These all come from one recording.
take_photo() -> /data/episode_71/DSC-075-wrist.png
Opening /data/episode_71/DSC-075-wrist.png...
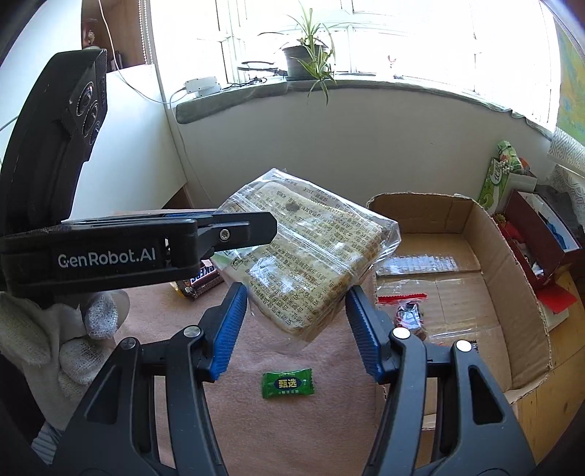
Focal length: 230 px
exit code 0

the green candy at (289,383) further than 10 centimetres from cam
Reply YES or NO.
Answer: YES
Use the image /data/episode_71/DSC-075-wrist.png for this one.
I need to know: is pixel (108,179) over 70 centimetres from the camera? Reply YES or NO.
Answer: NO
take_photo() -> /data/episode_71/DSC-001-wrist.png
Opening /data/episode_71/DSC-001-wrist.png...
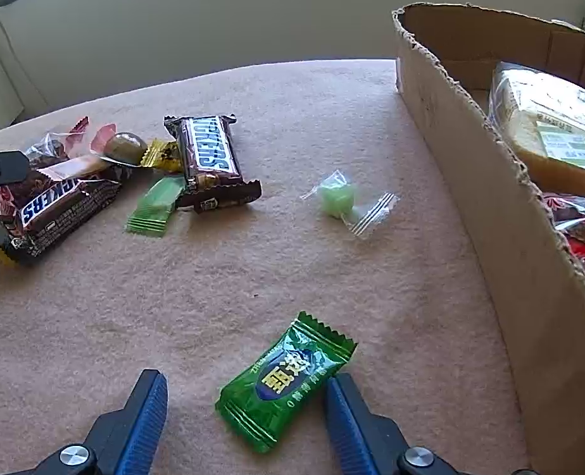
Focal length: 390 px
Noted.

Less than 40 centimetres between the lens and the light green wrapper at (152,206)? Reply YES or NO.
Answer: YES
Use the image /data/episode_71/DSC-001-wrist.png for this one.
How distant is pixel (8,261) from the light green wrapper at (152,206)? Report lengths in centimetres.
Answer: 8.7 centimetres
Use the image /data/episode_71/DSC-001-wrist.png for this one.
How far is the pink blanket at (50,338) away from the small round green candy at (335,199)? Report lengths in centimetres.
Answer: 13.9 centimetres
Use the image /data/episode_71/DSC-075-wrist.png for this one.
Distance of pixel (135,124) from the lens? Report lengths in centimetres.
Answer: 52.1 centimetres
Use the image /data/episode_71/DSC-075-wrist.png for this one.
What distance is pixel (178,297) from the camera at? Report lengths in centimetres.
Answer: 25.7 centimetres
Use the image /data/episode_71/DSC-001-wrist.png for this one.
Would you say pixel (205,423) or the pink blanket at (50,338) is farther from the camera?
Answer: the pink blanket at (50,338)
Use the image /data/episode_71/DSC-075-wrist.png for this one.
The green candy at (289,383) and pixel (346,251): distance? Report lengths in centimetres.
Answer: 13.5 centimetres
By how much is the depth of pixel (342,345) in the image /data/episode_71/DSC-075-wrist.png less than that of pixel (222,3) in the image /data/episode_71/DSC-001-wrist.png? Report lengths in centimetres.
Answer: 36.8 centimetres
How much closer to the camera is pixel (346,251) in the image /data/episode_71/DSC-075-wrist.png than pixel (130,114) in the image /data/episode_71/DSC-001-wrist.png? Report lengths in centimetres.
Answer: 15.3 centimetres
